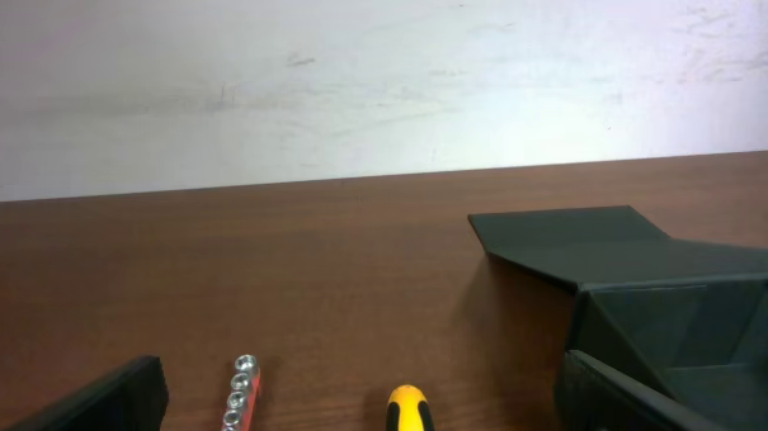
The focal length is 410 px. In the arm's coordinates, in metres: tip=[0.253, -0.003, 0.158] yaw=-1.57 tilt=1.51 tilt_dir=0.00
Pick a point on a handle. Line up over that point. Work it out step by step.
Handle: pixel (410, 430)
Going straight down, the gripper lands: below the picture
Offset right in the picture ≈ 0.022 m
Offset up in the picture ≈ 0.078 m
Picture right, in the arm's axes = (cos(yaw), sin(yaw)) = (cos(-1.57), sin(-1.57)) = (0.001, -1.000)
Picture up, in the arm's axes = (-sin(yaw), cos(yaw)) = (1.000, 0.001)
Move = offset right × picture right + offset up × picture up = 0.022 × (0.001, -1.000) + 0.078 × (1.000, 0.001) = (0.078, -0.022) m
New position = tip + move = (0.253, -0.003) + (0.078, -0.022) = (0.331, -0.025) m
Length of the move = √(0.078² + (-0.022)²) = 0.081 m
Lined up already (within 0.02 m)? 0.081 ≥ 0.02, so no
